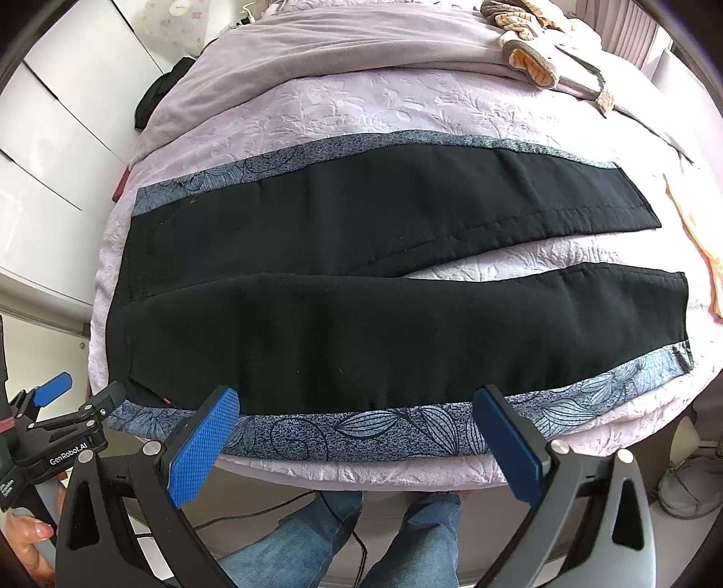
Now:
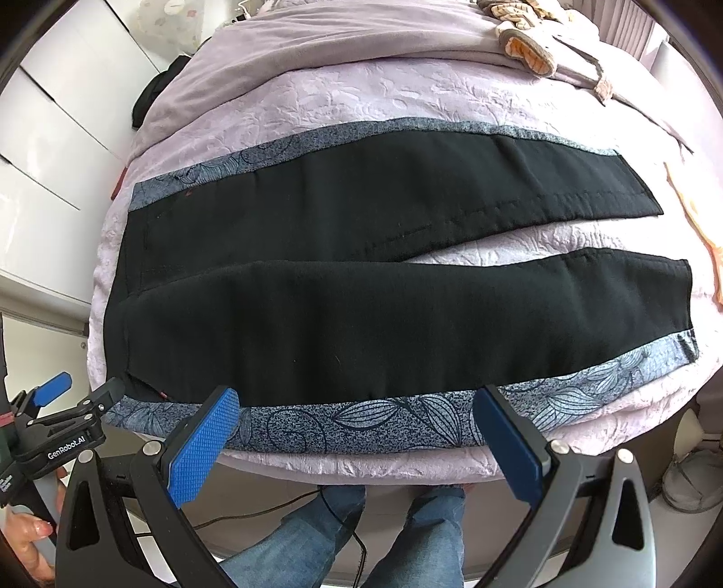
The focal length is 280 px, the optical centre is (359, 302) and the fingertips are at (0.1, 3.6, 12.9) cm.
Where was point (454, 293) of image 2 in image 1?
[455, 307]
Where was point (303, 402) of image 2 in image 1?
[306, 411]
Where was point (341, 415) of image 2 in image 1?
[343, 425]
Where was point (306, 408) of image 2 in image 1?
[309, 418]
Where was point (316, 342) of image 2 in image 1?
[319, 354]
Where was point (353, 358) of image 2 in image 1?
[355, 370]
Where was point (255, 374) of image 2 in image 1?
[259, 383]
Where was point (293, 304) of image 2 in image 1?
[298, 316]
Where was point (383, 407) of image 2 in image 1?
[384, 418]
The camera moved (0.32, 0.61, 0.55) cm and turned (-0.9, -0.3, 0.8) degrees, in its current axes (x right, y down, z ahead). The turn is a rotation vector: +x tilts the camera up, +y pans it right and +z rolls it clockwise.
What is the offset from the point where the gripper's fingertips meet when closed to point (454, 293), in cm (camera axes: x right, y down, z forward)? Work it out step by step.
In image 1: (455, 307)
Lens distortion: small
Corrected for the turn = (455, 307) rotated by (0.9, 0.3, -0.8) degrees = (457, 301)
Disparity in y = 301 - 293 = 8 px, too small to triangulate
Estimated depth ≈ 18.6 cm
Right of the camera ≈ 6.6 cm
Down from the camera ≈ -0.6 cm
From the fingertips = (right, down, depth) - fingertips = (6.6, -0.6, 18.6) - (0.1, 3.6, 12.9) = (6.5, -4.2, 5.7) cm
Between the fingers? no
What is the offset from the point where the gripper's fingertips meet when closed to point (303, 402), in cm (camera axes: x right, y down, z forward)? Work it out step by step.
In image 1: (306, 411)
Lens distortion: small
Corrected for the turn = (306, 411) rotated by (0.9, 0.3, -0.8) degrees = (309, 407)
Disparity in x = 309 - 303 = 6 px, too small to triangulate
Estimated depth ≈ 19.1 cm
Right of the camera ≈ -4.1 cm
Down from the camera ≈ 7.2 cm
From the fingertips = (right, down, depth) - fingertips = (-4.1, 7.2, 19.1) - (0.1, 3.6, 12.9) = (-4.2, 3.6, 6.2) cm
Between the fingers? no
